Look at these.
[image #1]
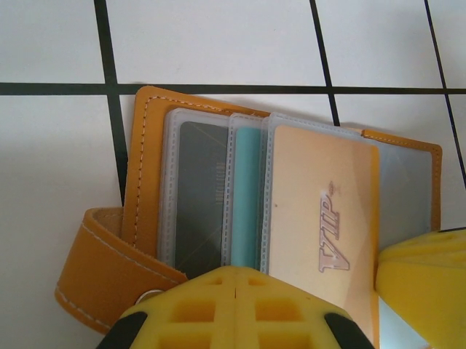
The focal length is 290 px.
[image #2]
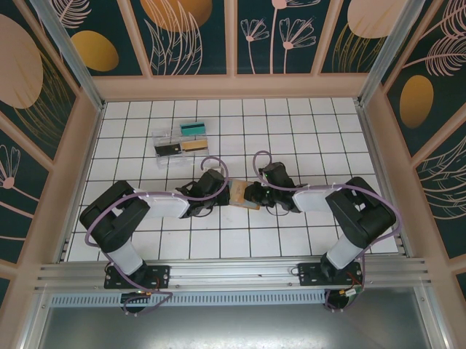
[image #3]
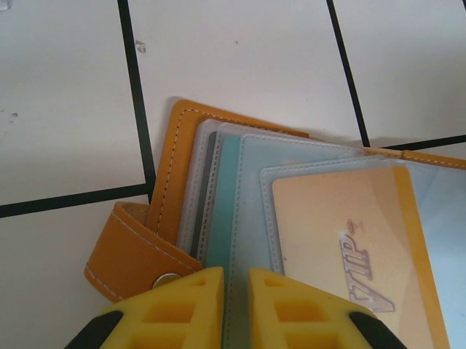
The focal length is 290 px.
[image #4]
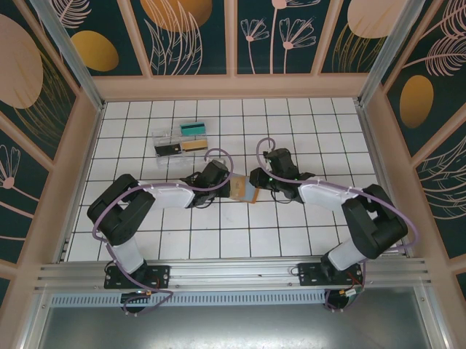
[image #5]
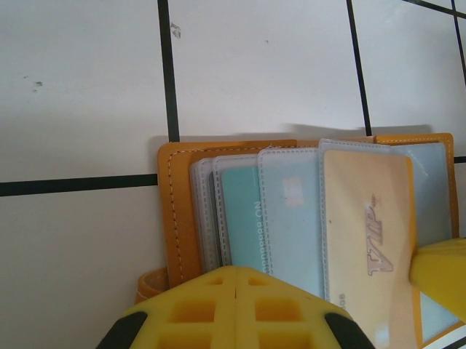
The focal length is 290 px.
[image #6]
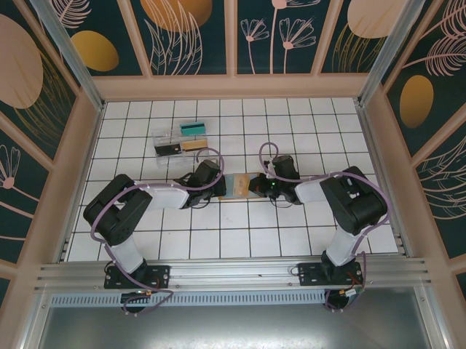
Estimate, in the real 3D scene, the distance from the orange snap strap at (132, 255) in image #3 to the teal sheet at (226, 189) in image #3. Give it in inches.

1.4 inches

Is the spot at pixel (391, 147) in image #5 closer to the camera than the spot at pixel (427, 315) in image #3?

No

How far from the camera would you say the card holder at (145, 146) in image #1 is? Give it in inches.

3.8 inches

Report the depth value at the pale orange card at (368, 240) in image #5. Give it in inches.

4.6 inches

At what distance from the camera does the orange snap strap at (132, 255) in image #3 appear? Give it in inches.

3.2 inches

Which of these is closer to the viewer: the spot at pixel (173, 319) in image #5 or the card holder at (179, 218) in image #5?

The spot at pixel (173, 319) in image #5

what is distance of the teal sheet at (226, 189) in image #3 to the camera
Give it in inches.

3.9 inches

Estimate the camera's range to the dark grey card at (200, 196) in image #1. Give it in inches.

3.9 inches

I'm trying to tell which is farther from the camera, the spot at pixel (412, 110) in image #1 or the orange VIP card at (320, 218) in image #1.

The spot at pixel (412, 110) in image #1

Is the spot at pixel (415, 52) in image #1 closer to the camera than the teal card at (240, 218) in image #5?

No

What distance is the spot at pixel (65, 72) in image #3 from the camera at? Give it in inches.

4.1 inches

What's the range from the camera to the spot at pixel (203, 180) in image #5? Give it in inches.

3.8 inches

